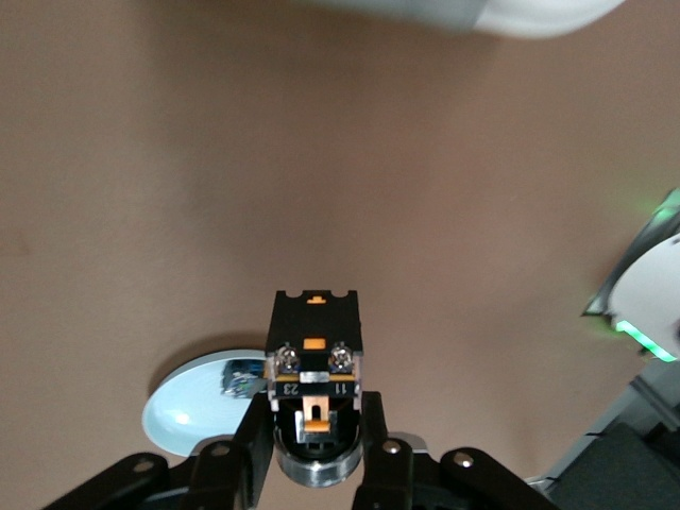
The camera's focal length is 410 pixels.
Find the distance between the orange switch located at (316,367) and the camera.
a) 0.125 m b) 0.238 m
a) 0.125 m
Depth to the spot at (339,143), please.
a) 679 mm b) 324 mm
b) 324 mm
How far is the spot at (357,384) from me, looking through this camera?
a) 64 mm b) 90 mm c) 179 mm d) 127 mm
d) 127 mm
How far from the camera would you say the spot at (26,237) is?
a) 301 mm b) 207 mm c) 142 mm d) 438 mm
a) 301 mm
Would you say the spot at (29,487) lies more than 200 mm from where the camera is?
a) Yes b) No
a) Yes
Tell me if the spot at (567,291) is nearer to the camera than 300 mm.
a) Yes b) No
b) No
